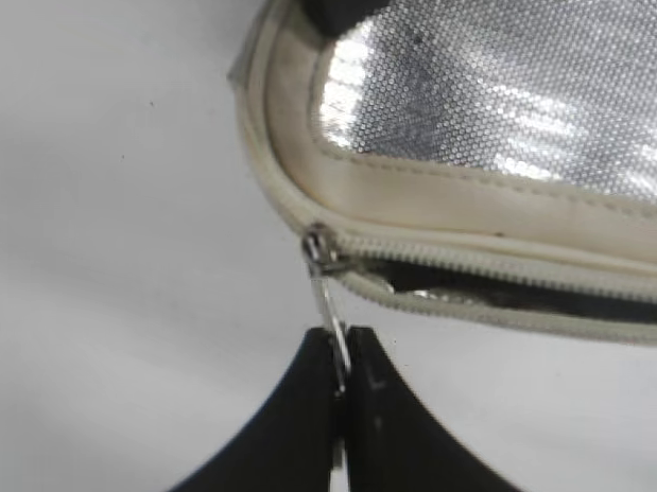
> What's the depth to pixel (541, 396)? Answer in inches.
10.4 in
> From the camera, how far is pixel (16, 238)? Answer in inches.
12.2 in
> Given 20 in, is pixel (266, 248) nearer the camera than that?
Yes
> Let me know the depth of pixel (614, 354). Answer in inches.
10.1 in
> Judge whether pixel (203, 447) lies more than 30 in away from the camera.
No
